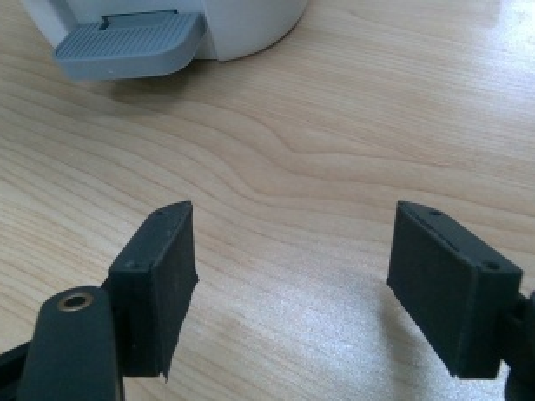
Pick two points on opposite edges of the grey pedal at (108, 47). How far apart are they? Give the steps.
Physical size ~ 6.9 cm
Endpoints: (54, 51), (199, 41)
Size in pixels = sqrt((199 - 54)**2 + (51 - 41)**2) = 145 px
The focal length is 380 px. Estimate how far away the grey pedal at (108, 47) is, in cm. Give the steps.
Distance from the camera = focal length * physical size / size in pixels = 380 * 6.9 / 145 = 18.1 cm
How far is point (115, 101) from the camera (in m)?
0.20
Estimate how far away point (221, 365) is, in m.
0.11
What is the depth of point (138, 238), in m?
0.08
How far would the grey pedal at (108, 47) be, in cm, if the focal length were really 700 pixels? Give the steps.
Distance from the camera = focal length * physical size / size in pixels = 700 * 6.9 / 145 = 33.3 cm
